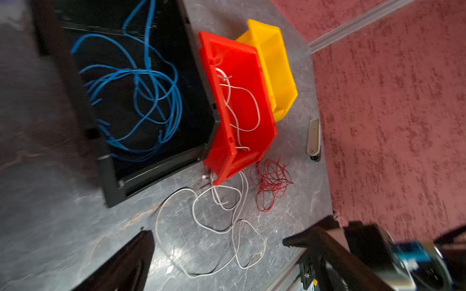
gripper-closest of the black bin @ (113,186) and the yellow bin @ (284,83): The black bin.
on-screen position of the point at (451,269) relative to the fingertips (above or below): Below.
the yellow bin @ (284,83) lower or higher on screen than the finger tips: Higher.
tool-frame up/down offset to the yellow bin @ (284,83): Up by 3.6 cm.
